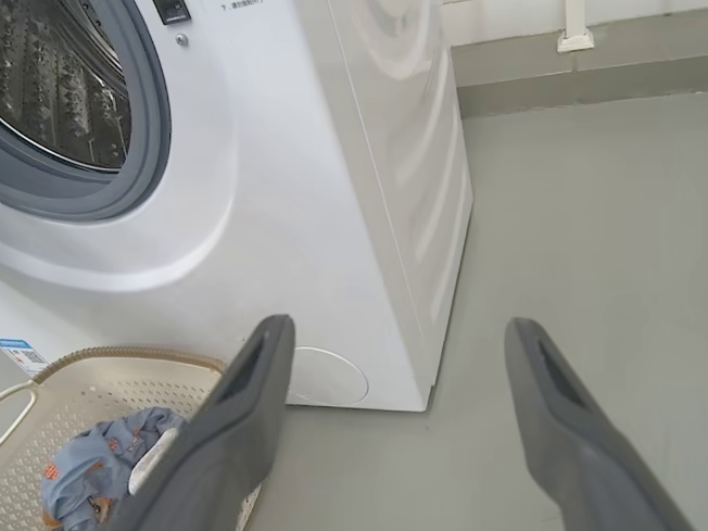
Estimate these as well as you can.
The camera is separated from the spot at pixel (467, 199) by 794mm.
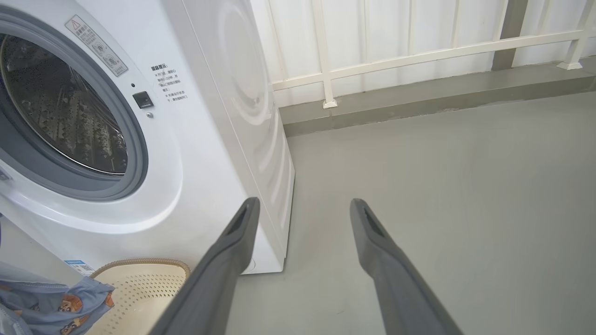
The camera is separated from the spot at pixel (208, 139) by 334mm.
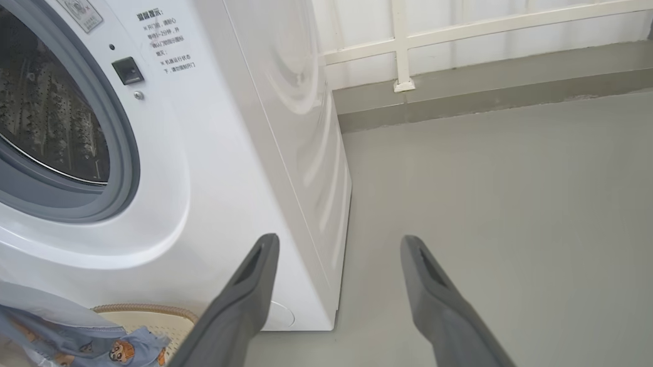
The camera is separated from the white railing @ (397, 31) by 974mm.
